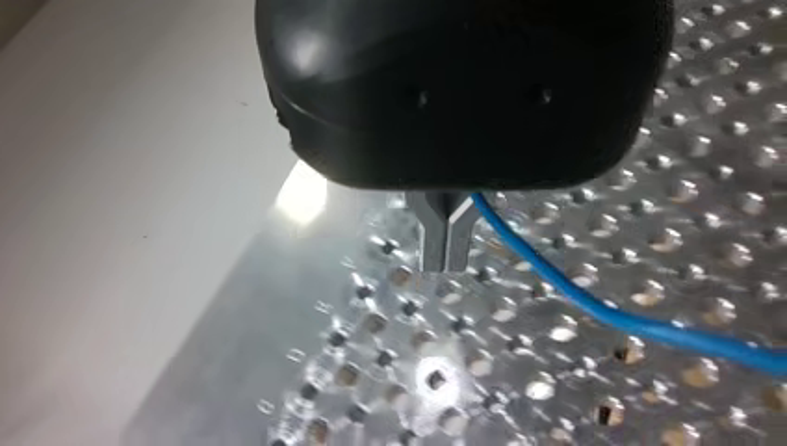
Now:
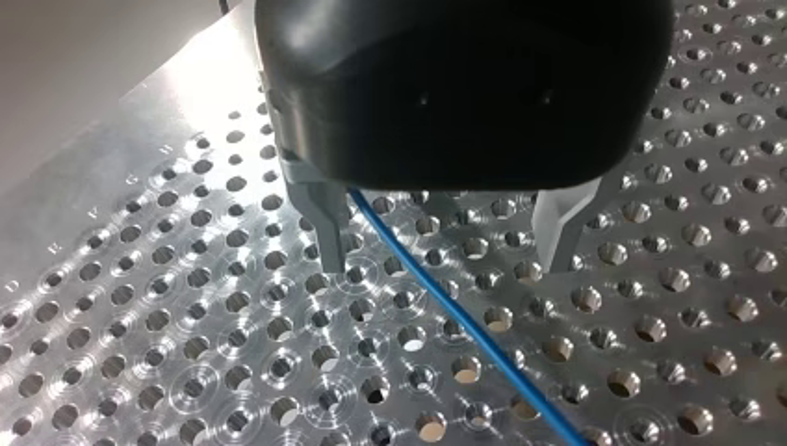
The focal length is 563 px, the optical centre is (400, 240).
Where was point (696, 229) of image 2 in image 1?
out of view
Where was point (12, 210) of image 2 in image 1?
[255, 277]
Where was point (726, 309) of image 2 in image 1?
out of view
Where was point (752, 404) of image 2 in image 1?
out of view
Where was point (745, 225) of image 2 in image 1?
out of view
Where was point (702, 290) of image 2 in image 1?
out of view
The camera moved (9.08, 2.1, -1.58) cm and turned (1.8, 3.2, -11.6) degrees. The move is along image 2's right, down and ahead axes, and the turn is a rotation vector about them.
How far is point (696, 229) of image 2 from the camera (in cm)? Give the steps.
Same point in image 1: out of view, so can't triangulate
Estimated depth ≈ 19.0 cm
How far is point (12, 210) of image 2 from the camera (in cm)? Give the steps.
Same point in image 1: (255, 277)
Lens distortion: small
Corrected for the turn = (255, 277) rotated by (-1.8, -3.2, 11.6) degrees = (214, 262)
Parallax in x = 214 - 12 = 202 px
Pixels from centre = 214 - 400 = -186 px
Depth = (focal length * move right - pixels from centre * move ahead) / parallax = (563 * 9.08 - (-186) * (-1.58)) / 202 = (5112.04 - 293.88) / 202 = 4818.16 / 202 = 23.9 cm
